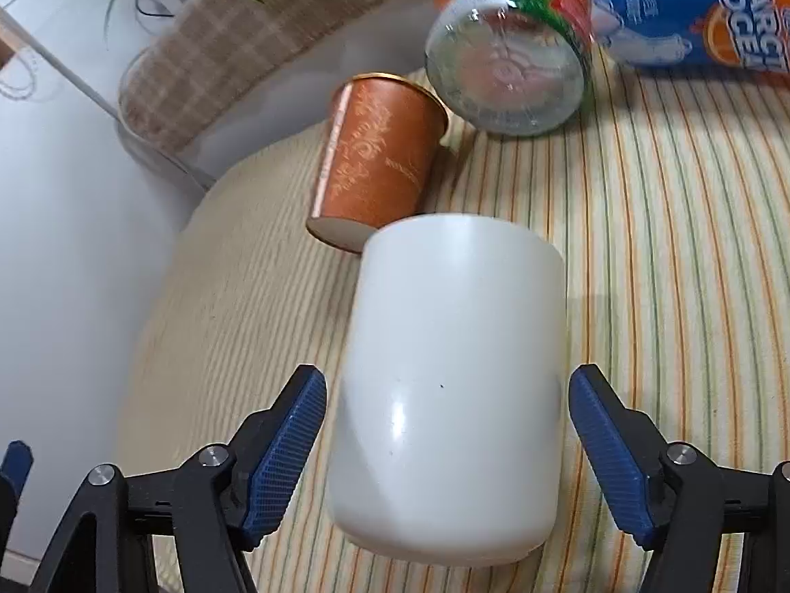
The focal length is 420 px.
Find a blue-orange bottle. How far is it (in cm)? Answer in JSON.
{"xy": [715, 11], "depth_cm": 13.3}
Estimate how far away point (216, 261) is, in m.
0.358
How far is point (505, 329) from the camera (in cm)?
10.5
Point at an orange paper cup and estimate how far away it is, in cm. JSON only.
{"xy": [381, 155], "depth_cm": 19.8}
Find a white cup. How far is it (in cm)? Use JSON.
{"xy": [448, 393], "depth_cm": 9.6}
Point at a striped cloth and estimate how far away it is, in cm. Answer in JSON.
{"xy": [762, 284], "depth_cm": 12.1}
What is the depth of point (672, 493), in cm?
6.3
